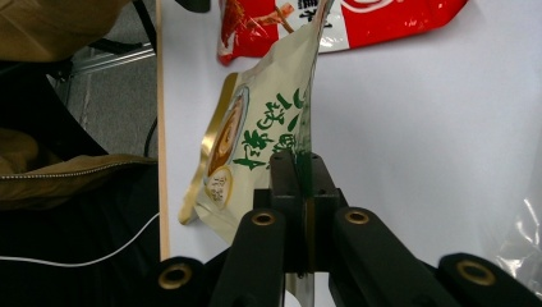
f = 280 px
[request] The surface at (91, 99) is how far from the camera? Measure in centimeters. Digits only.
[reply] 116.1
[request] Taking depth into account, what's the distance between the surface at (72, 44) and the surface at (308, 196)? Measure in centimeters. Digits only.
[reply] 29.5
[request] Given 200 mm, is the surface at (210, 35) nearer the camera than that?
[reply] no
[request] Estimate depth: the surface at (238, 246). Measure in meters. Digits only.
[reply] 0.060
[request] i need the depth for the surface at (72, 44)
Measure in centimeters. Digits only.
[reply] 26.2
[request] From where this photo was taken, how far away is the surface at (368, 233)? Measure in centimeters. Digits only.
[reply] 6.4
